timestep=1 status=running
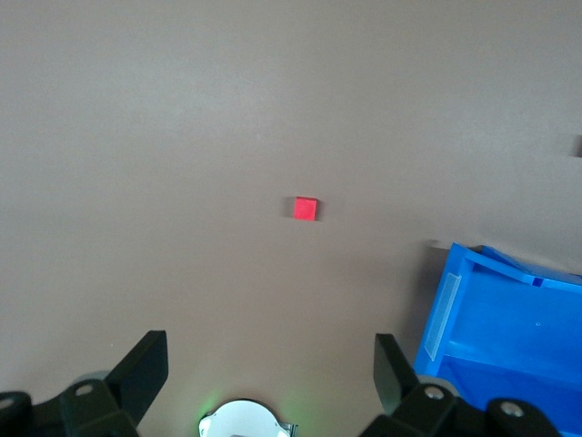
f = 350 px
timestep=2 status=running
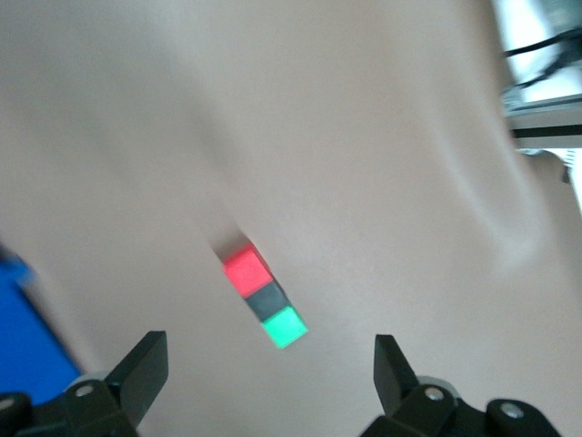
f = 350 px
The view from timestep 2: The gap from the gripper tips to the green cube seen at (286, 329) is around 22.2 centimetres.
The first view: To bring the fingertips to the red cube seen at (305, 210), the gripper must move 2.9 centimetres to the right, 4.5 centimetres up and 44.6 centimetres forward.
